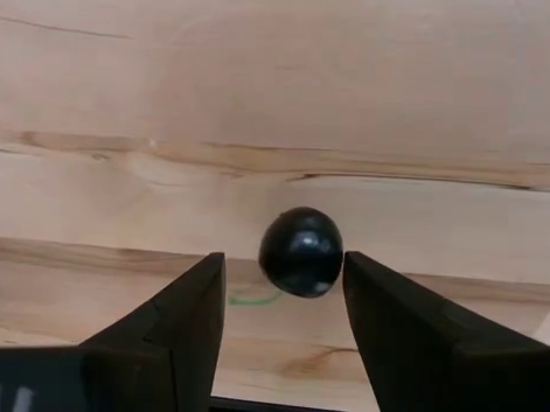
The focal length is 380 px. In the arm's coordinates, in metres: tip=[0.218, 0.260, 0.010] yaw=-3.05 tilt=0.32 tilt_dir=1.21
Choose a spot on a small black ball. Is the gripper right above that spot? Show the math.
Small black ball: at (301, 251)
Going straight down, the gripper lands at: (290, 267)
Offset right in the picture ≈ 0.002 m
Offset up in the picture ≈ 0.004 m
Picture right, in the arm's axes = (cos(yaw), sin(yaw)) = (cos(-3.05), sin(-3.05)) = (-0.996, -0.091)
Picture up, in the arm's axes = (-sin(yaw), cos(yaw)) = (0.091, -0.996)
Move = offset right × picture right + offset up × picture up = 0.002 × (-0.996, -0.091) + 0.004 × (0.091, -0.996) = (-0.002, -0.004) m
Target = tip + move = (0.218, 0.260) + (-0.002, -0.004) = (0.216, 0.256) m
Distance to move = √((-0.002)² + (-0.004)²) = 0.004 m
Lined up (within 0.02 m)? 0.004 < 0.02, so yes
